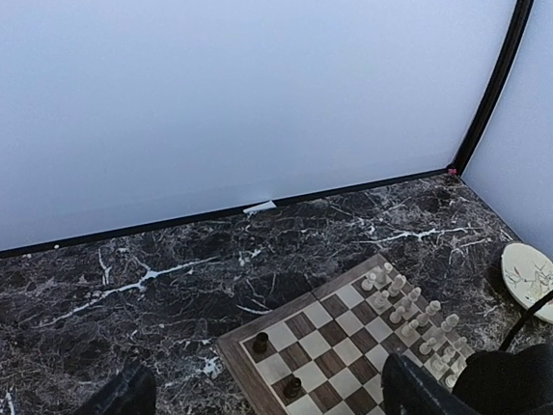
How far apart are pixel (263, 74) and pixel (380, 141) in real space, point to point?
Roughly 31.1 centimetres.

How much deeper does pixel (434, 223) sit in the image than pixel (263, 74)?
Roughly 17.5 centimetres.

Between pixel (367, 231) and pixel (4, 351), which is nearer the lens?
Pixel (4, 351).

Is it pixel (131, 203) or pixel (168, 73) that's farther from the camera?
Pixel (131, 203).

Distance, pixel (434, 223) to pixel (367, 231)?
Roughly 16.4 centimetres.

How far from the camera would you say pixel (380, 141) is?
Roughly 64.7 centimetres.

